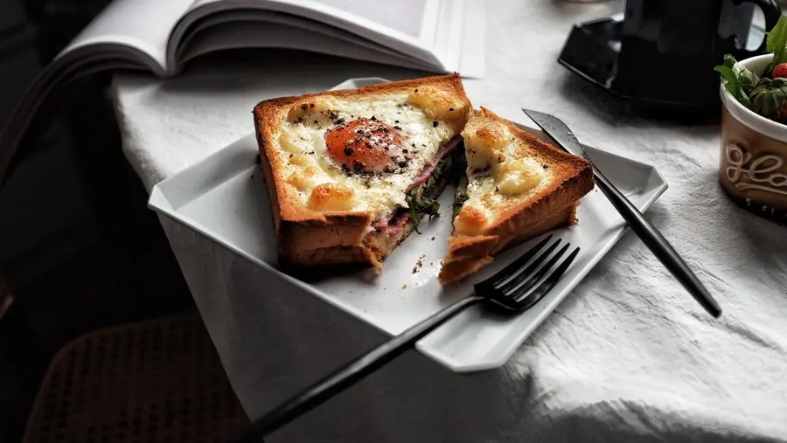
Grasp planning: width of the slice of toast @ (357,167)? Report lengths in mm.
approximately 123mm
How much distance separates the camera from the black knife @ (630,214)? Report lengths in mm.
approximately 486mm
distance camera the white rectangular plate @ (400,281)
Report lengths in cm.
approximately 49.1cm
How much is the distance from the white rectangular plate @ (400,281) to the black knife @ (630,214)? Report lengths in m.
approximately 0.113m
